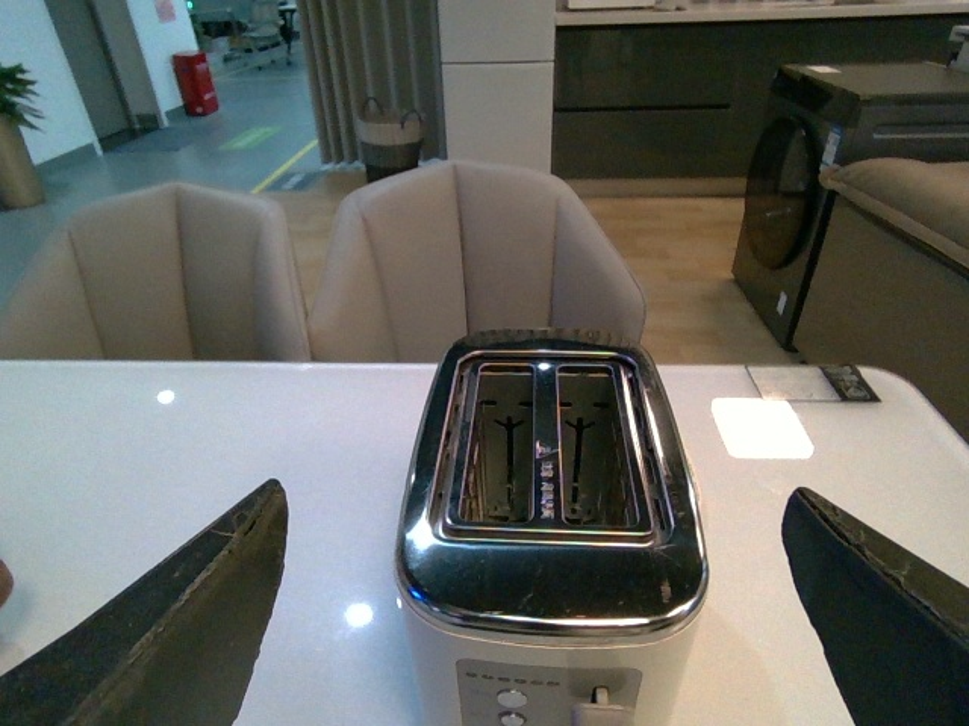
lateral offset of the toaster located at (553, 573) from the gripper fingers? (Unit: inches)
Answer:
Best guess: 0.9 inches to the right.
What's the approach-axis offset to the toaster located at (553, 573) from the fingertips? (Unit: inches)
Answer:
Roughly 4.5 inches ahead of the tips.
